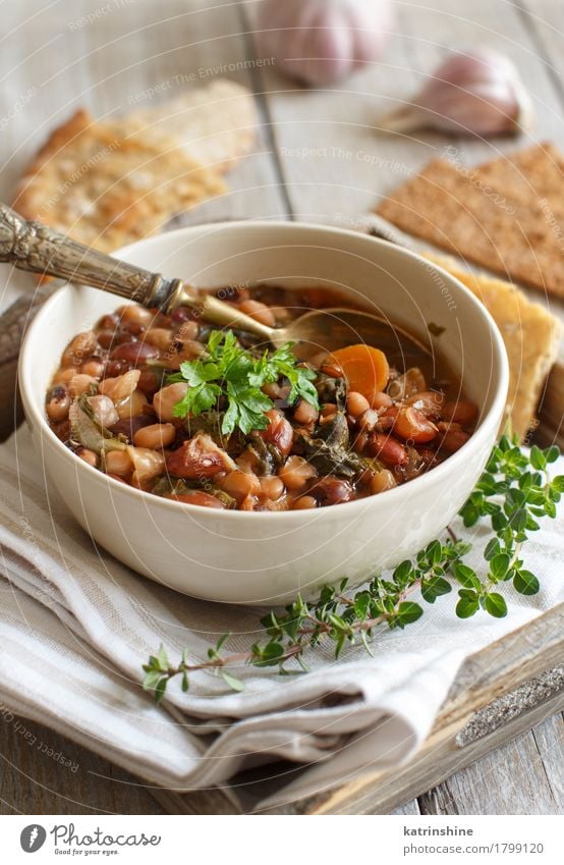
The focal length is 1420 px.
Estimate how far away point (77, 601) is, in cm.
41.7
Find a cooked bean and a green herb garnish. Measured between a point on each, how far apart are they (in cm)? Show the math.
Cooked bean: pixel (199, 458), depth ≈ 41.5 cm
Green herb garnish: pixel (240, 382), depth ≈ 43.0 cm
Difference across the image ≈ 2.6 cm
Depth difference = 43.0 - 41.5 = 1.5 cm
Distance = sqrt(difference across the image^2 + depth difference^2) = sqrt(2.6^2 + 1.5^2) = 3.0 cm
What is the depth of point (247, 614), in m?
0.427
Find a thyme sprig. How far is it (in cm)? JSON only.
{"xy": [387, 595], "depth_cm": 41.0}
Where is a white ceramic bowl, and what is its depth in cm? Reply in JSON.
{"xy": [280, 535], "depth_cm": 39.1}
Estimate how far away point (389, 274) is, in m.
0.480
